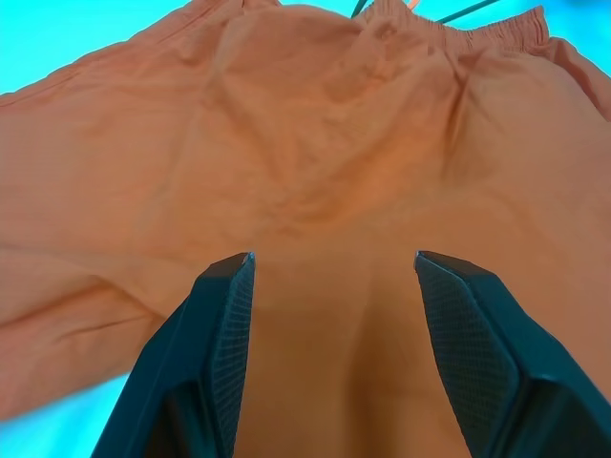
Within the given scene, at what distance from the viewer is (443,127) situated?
222 mm

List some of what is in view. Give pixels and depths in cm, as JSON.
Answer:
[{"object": "orange fabric", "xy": [314, 172], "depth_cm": 19.3}]

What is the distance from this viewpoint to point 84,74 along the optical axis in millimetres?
269

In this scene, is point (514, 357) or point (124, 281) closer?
point (514, 357)

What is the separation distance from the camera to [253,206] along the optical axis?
0.622 feet

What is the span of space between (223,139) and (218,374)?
0.17m

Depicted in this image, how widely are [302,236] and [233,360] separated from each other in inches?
4.09

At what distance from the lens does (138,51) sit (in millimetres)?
278

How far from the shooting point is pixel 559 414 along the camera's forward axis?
5.8cm

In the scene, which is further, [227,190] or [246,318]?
[227,190]

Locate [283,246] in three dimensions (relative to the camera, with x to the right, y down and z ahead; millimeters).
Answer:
(-11, 7, 173)

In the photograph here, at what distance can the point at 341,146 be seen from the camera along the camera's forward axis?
0.679ft

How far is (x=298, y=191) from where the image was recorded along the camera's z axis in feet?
0.62

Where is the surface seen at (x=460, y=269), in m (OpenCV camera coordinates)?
(0.035, 0.009, 0.085)

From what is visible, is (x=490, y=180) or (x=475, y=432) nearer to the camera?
(x=475, y=432)

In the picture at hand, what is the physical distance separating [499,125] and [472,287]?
170 millimetres

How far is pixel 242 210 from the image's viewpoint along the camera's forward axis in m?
0.19
